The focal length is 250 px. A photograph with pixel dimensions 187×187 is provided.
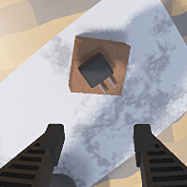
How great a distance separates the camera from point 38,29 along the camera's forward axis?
0.911ft

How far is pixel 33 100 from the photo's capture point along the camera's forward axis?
1.010 feet

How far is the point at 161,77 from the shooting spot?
33.3 centimetres

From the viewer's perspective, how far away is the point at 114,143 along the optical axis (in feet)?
1.17
